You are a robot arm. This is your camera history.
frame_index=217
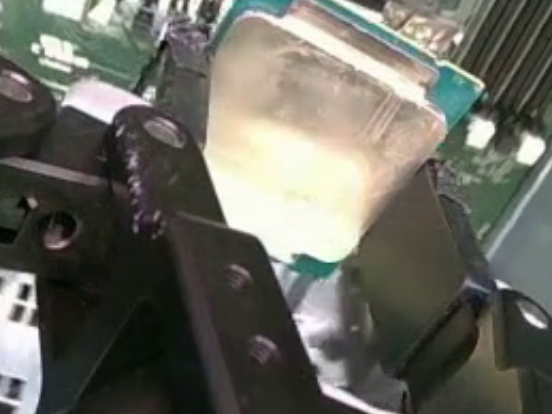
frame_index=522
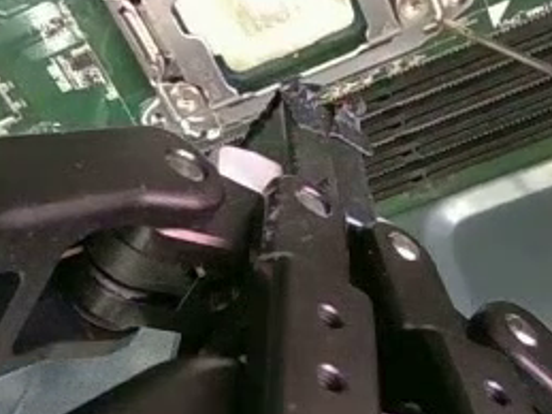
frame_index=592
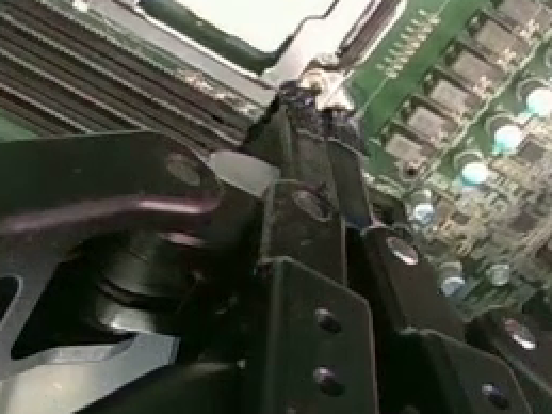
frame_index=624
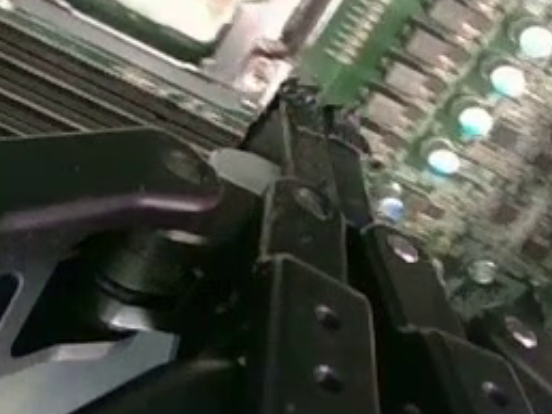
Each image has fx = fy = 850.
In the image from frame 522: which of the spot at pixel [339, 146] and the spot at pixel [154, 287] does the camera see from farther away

Looking at the spot at pixel [339, 146] and the spot at pixel [154, 287], the one further back is the spot at pixel [339, 146].

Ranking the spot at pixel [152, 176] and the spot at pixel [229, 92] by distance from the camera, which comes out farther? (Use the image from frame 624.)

Seen from the camera, of the spot at pixel [152, 176] and the spot at pixel [229, 92] the further one is the spot at pixel [229, 92].

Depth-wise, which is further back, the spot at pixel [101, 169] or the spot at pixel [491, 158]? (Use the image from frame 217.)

Between the spot at pixel [101, 169] and the spot at pixel [491, 158], the object deeper in the scene is the spot at pixel [491, 158].

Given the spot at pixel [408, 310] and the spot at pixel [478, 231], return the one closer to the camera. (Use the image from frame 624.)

In the depth comparison of the spot at pixel [408, 310] and the spot at pixel [478, 231], the closer one is the spot at pixel [408, 310].

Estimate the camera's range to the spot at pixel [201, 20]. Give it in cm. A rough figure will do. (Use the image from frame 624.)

The spot at pixel [201, 20] has a depth from the camera of 21cm.

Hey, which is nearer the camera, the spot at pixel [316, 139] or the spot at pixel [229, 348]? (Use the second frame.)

Looking at the spot at pixel [316, 139] and the spot at pixel [229, 348], the camera sits closer to the spot at pixel [229, 348].

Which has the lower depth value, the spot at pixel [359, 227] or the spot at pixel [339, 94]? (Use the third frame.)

When the spot at pixel [359, 227] and the spot at pixel [339, 94] are compared by distance to the camera, the closer is the spot at pixel [359, 227].

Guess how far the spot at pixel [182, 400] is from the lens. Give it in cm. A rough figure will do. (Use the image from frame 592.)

The range from the camera to the spot at pixel [182, 400] is 8cm.

